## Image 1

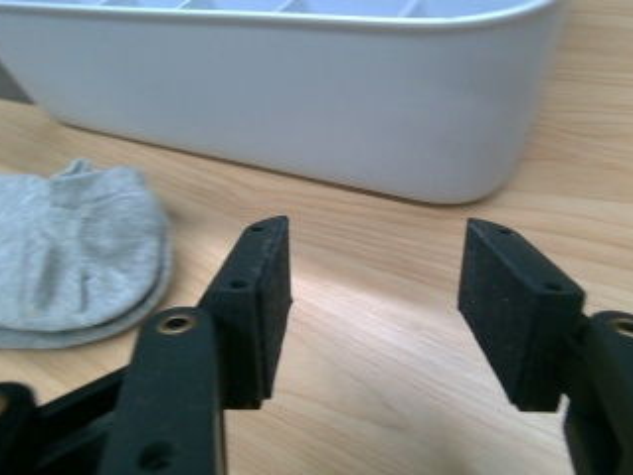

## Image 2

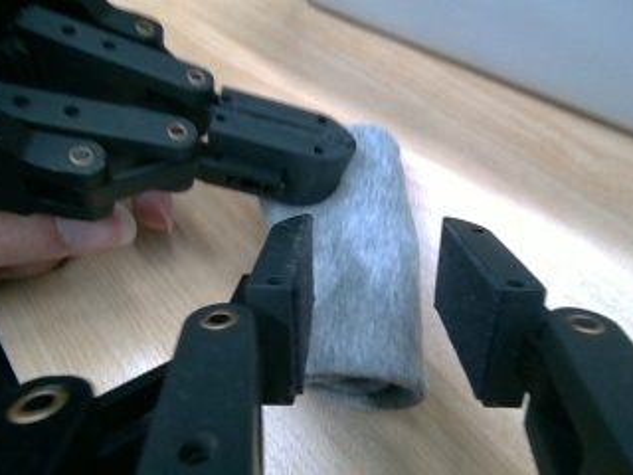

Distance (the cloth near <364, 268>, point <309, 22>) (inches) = 6.4
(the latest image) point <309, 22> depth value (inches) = 8.8
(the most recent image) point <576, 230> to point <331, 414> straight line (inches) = 3.9
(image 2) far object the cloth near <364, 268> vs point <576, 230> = point <576, 230>
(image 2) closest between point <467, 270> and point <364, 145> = point <467, 270>
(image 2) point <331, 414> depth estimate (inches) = 5.0
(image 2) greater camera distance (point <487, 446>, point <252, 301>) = point <487, 446>
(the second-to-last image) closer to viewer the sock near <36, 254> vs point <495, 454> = point <495, 454>
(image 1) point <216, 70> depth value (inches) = 6.7
